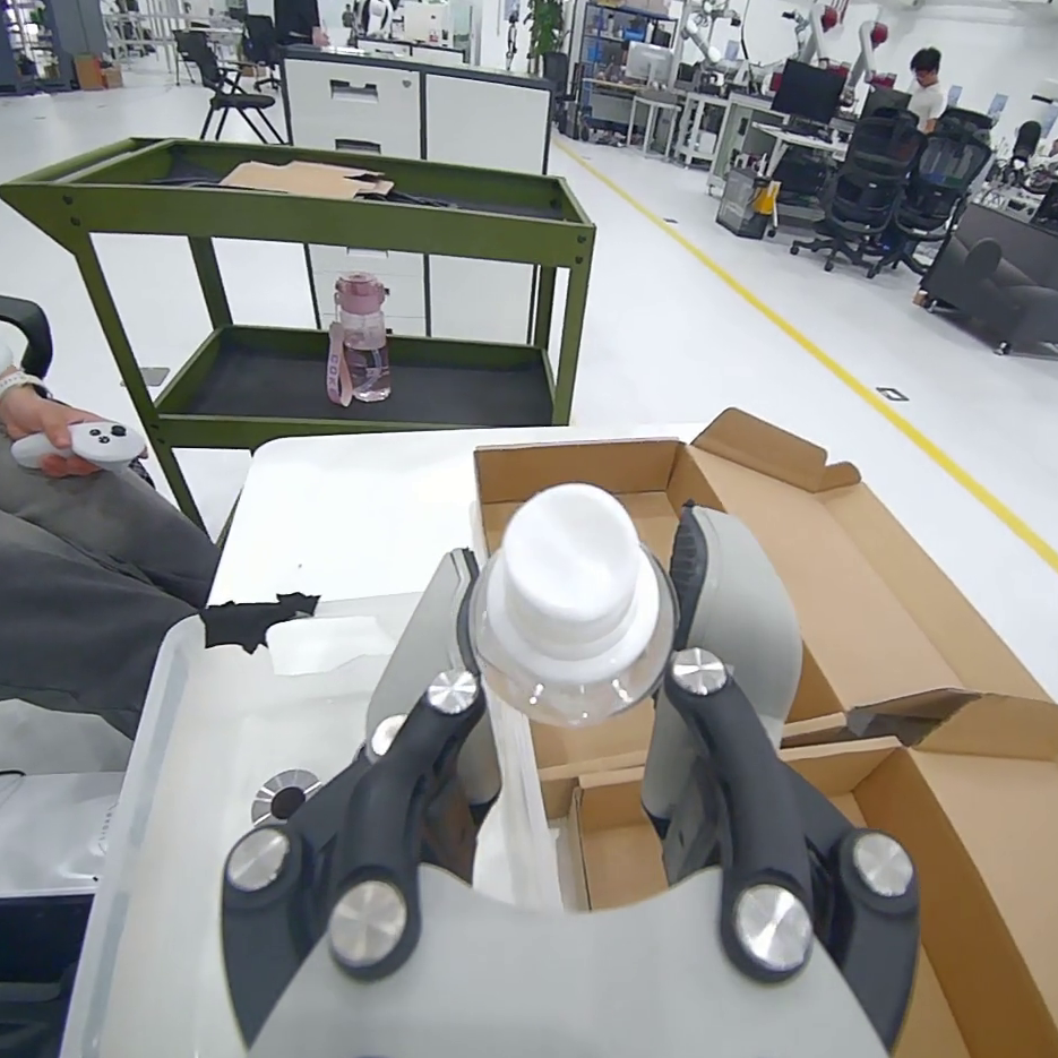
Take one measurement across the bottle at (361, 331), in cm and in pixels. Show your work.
Actual span ≈ 22.1 cm
Endpoints: (359, 272), (365, 401)
Span in the image = √((365 − 359)² + (401 − 272)²) = 129 px
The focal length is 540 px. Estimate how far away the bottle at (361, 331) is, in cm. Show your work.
Depth = focal length × actual span ÷ span in the image = 540 × 22.1 ÷ 129 = 92.5 cm
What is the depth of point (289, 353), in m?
1.077
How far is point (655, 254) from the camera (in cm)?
341.0
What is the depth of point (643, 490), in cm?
58.3
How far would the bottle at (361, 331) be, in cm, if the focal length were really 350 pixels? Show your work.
Depth = focal length × actual span ÷ span in the image = 350 × 22.1 ÷ 129 = 60.0 cm
